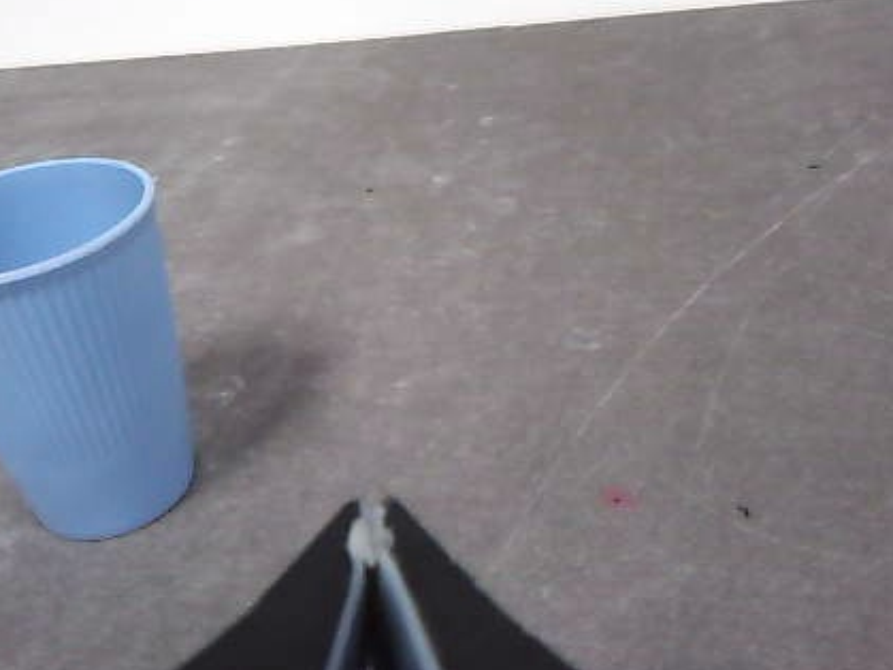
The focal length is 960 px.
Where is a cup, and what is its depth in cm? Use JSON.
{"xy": [26, 276], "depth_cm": 25.2}
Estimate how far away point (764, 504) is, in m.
0.293
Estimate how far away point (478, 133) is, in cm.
57.4
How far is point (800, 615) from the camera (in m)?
0.259
